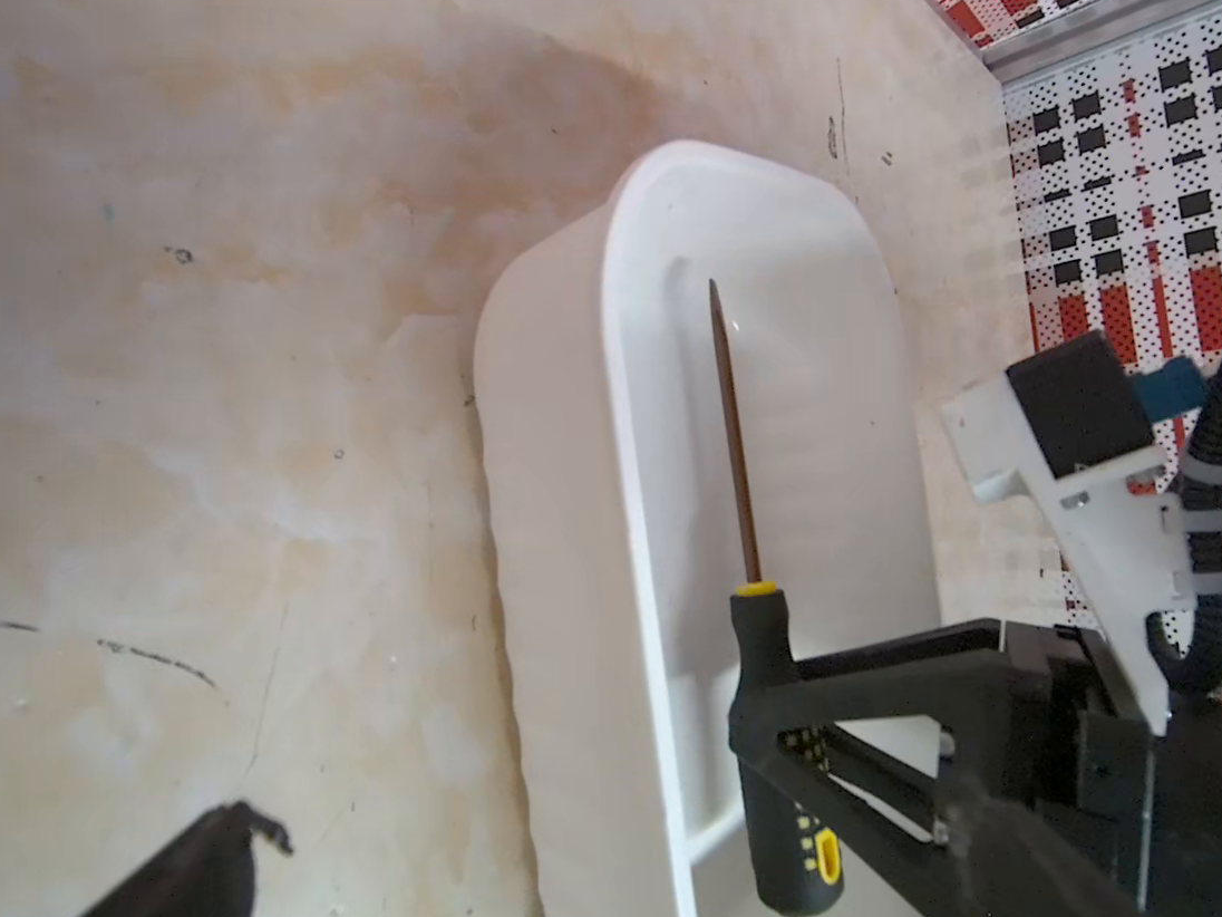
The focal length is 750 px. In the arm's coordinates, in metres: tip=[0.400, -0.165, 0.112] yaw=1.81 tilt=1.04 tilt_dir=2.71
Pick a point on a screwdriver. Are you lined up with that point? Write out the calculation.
Screwdriver: pixel (793, 845)
Going straight down, the gripper lands at: (265, 763)
Error right in the picture ≈ 0.139 m
Error up in the picture ≈ -0.031 m
Picture right, in the arm's axes = (cos(yaw), sin(yaw)) = (cos(1.81), sin(1.81)) = (-0.237, 0.972)
Picture up, in the arm's axes = (-sin(yaw), cos(yaw)) = (-0.972, -0.237)
Move = error right × picture right + error up × picture up = 0.139 × (-0.237, 0.972) + (-0.031) × (-0.972, -0.237) = (-0.003, 0.142) m
Target = tip + move = (0.400, -0.165) + (-0.003, 0.142) = (0.397, -0.023) m
Distance to move = √((-0.003)² + 0.142²) = 0.142 m
Lined up (within 0.02 m)? 0.142 ≥ 0.02, so no
